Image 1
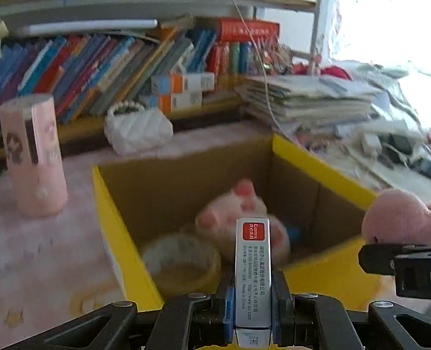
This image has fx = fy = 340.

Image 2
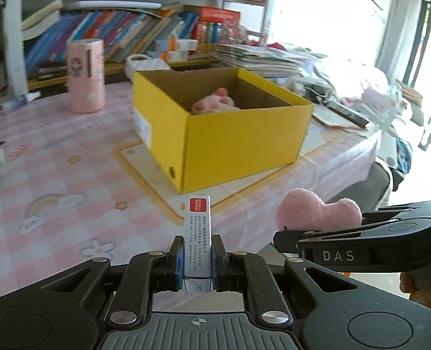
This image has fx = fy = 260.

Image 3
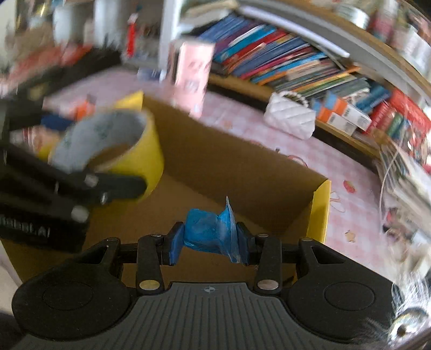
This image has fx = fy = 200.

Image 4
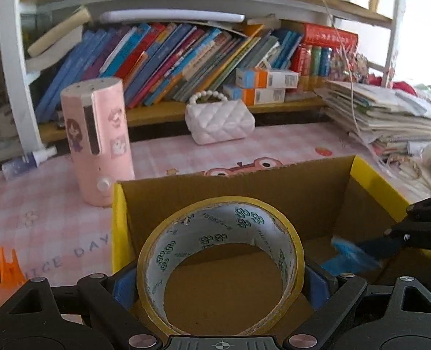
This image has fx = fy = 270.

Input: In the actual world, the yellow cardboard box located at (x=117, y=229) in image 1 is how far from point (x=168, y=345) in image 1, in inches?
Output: ~8.1 inches
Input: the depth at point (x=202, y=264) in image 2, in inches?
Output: ~4.4 inches
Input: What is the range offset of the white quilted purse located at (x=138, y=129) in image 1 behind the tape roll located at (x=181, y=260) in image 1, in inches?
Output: ~10.8 inches
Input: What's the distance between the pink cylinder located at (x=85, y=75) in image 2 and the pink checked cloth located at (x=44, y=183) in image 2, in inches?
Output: ~10.5 inches
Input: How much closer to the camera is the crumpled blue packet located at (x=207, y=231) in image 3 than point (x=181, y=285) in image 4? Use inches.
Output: 5.5 inches
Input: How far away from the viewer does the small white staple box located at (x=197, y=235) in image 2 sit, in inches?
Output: ~4.9 inches
